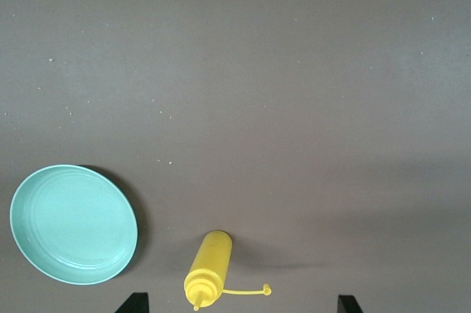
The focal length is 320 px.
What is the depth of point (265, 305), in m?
0.550
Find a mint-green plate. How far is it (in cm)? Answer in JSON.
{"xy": [75, 228], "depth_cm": 51.9}
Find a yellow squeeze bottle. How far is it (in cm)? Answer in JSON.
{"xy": [205, 278], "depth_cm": 38.0}
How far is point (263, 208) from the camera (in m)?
0.509
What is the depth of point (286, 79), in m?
0.464
